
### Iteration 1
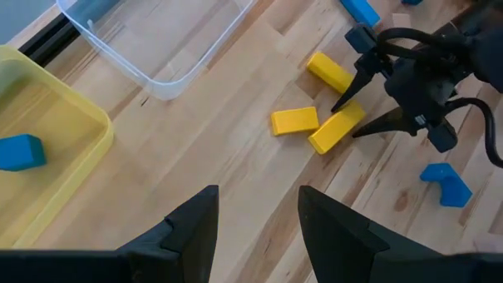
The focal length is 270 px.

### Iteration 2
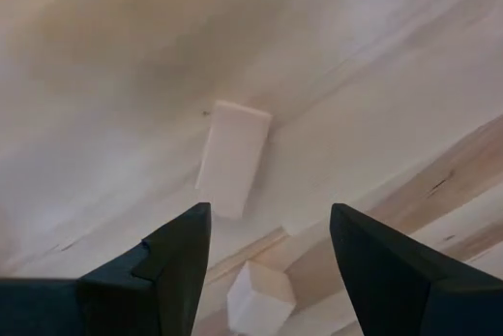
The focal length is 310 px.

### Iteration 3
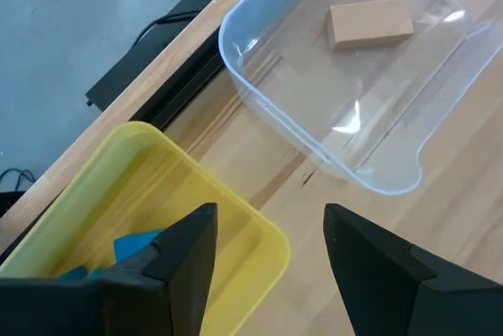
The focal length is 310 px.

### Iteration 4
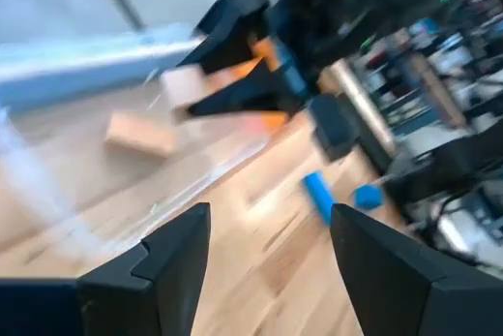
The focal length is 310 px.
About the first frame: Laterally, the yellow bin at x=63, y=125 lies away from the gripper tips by 21 cm left.
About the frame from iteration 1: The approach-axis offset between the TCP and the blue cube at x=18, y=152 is 14 cm.
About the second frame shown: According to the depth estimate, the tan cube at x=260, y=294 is 17 cm from the camera.
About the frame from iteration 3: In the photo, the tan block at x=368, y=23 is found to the right of the gripper.
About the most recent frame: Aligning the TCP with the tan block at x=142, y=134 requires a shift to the left.
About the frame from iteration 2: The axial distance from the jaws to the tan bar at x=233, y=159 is 7 cm.
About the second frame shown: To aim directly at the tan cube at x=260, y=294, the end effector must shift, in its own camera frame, down.
